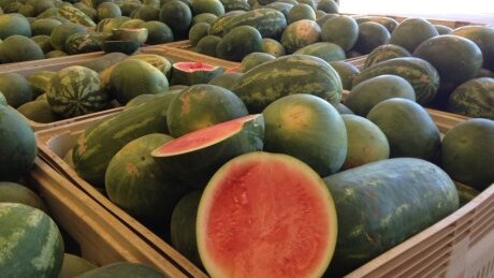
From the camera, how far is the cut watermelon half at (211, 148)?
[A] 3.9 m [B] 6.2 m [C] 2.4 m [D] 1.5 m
[D]
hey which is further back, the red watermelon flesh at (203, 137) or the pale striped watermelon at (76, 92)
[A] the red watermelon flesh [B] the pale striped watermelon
[B]
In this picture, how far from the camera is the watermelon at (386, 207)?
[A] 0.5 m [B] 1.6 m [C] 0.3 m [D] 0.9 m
[B]
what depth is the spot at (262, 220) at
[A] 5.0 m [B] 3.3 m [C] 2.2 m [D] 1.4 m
[D]
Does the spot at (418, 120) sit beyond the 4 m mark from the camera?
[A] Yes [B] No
[B]
